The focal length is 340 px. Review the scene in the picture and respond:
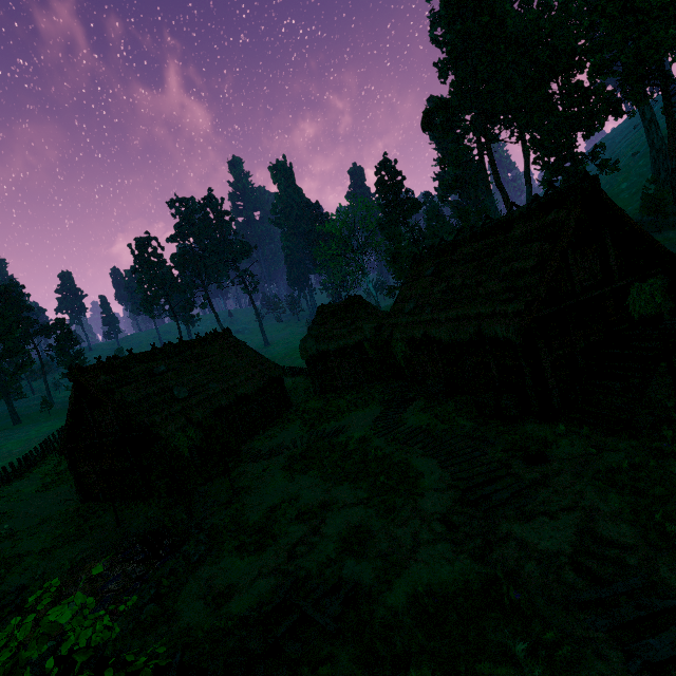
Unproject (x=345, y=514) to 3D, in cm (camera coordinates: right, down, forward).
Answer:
(24, 527, 1007)

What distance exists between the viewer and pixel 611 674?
4.48 meters

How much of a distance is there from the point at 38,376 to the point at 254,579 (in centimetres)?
9617

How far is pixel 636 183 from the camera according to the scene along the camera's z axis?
6178 cm

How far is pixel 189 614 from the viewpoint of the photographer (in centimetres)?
852

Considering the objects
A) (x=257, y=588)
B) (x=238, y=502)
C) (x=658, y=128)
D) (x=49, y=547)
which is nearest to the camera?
(x=257, y=588)

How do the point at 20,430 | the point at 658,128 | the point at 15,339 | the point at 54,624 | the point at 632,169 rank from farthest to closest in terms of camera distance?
the point at 632,169 > the point at 15,339 > the point at 20,430 > the point at 658,128 > the point at 54,624

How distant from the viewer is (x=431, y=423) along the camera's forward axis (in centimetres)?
1470

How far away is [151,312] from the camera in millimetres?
70875

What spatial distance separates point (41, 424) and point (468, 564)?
224 ft

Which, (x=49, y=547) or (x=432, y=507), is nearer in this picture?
(x=432, y=507)

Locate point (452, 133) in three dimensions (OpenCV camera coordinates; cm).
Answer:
(1387, -2474, 4091)

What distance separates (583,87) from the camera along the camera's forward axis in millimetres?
31281

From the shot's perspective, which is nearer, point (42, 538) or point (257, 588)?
point (257, 588)

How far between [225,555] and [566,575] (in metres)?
9.28

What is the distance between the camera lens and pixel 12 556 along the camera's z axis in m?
15.7

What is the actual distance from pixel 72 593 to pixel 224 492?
614cm

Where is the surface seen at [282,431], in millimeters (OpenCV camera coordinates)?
(-3512, 5920, 21406)

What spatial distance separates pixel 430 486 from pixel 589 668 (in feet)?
18.5

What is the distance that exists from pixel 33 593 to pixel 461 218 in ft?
172

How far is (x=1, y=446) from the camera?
4119 cm

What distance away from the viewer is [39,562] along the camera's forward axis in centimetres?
1484

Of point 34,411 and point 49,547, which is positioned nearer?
point 49,547
